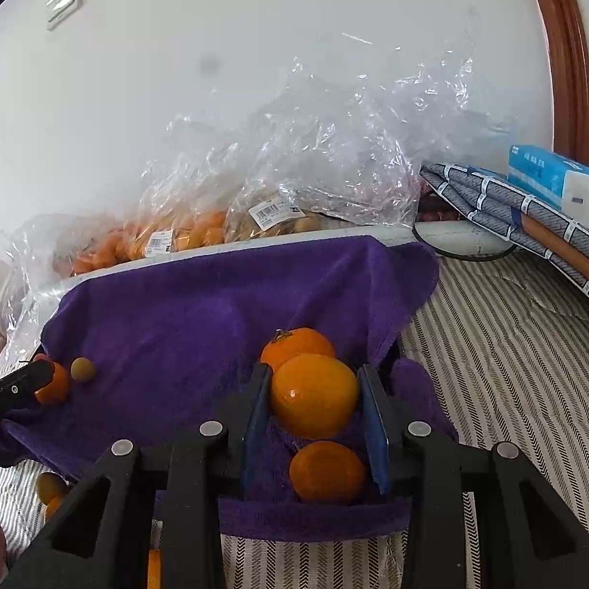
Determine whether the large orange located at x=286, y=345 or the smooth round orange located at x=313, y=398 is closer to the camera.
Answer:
the smooth round orange
